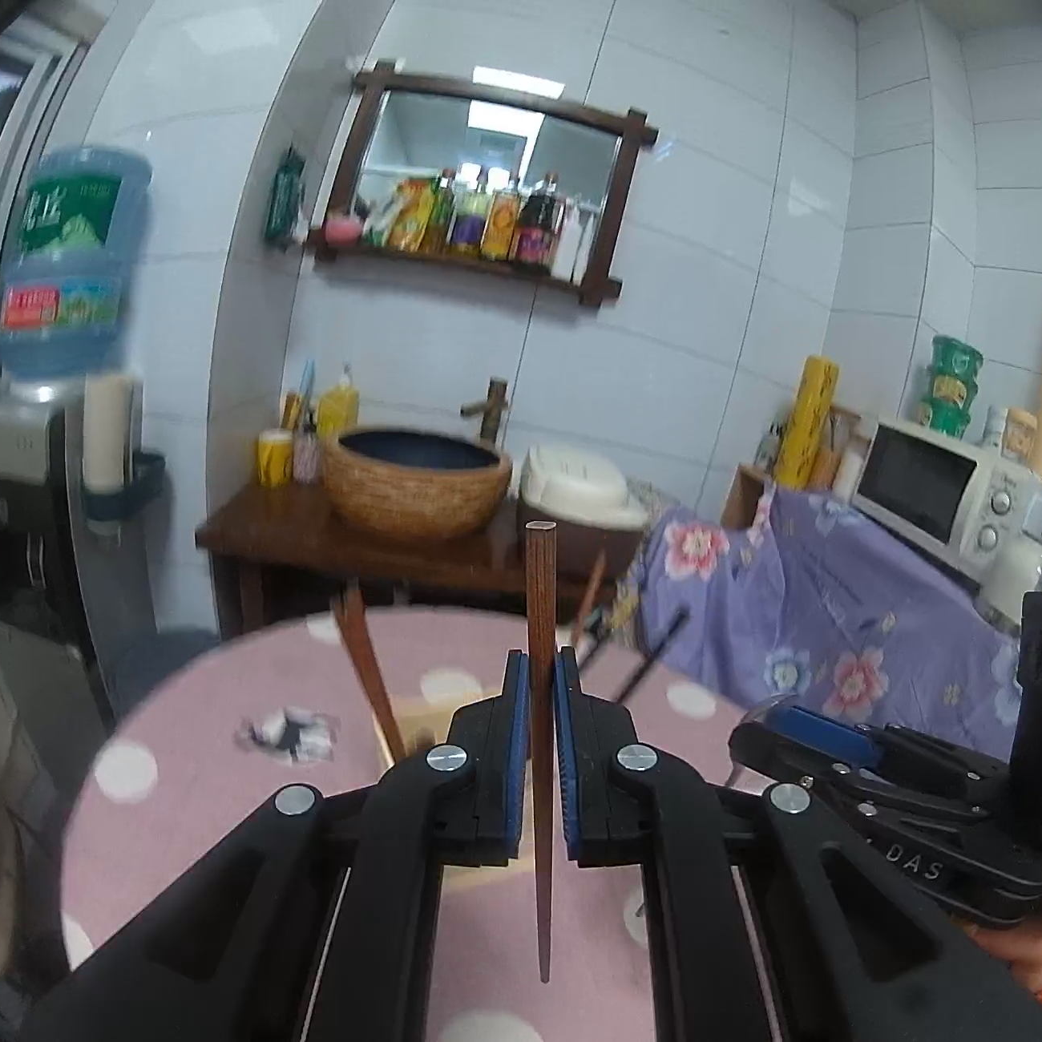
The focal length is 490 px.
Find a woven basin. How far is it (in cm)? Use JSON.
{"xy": [395, 482], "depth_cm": 79.5}
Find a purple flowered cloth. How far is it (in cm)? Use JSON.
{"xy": [813, 606], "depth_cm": 98.9}
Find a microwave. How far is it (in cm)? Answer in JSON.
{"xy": [947, 497], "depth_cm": 75.6}
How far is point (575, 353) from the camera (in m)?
1.180
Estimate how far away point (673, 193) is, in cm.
103.2
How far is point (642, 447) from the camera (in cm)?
131.0
